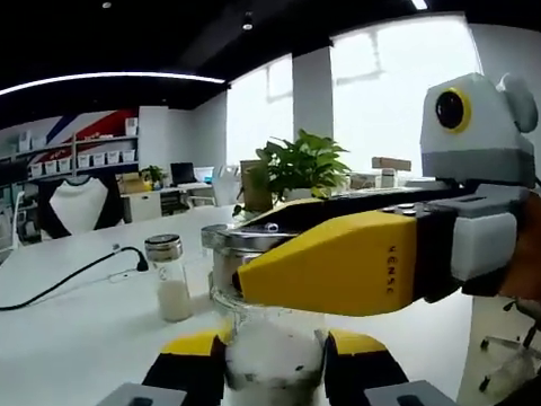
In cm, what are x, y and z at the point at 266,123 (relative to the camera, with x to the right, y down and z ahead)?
(-6.3, -121.8, 348.9)

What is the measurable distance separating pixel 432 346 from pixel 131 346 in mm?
398

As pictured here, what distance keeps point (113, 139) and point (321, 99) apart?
13.171ft

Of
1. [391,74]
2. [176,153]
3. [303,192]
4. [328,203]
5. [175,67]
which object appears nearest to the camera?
[328,203]

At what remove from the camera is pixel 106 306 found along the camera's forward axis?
1.026ft

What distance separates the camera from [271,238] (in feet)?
0.223

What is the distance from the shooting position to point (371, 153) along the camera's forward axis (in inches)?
91.99

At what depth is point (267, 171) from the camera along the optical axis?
1.008 metres

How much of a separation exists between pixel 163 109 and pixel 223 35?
270.3 cm

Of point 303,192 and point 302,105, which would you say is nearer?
point 303,192

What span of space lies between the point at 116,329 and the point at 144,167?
16.239ft

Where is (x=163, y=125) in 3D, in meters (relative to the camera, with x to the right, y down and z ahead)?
(-2.363, -1.769, 4.734)

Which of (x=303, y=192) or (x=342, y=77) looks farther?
(x=342, y=77)

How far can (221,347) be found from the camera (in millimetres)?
83

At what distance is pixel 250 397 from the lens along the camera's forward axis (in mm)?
73

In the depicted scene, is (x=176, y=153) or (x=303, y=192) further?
(x=176, y=153)

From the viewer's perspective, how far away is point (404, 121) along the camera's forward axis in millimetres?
2013

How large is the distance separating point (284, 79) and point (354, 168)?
1.695 m

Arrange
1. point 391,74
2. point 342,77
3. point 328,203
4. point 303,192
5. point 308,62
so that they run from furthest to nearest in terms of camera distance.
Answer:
point 308,62 → point 342,77 → point 391,74 → point 303,192 → point 328,203

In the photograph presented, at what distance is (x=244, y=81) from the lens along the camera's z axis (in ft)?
12.447

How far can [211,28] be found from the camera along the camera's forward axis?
7.992 feet

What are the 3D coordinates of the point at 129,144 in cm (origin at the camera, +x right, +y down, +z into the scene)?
(-296.3, -129.2, 426.2)

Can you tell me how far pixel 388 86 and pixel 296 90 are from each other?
1.230m
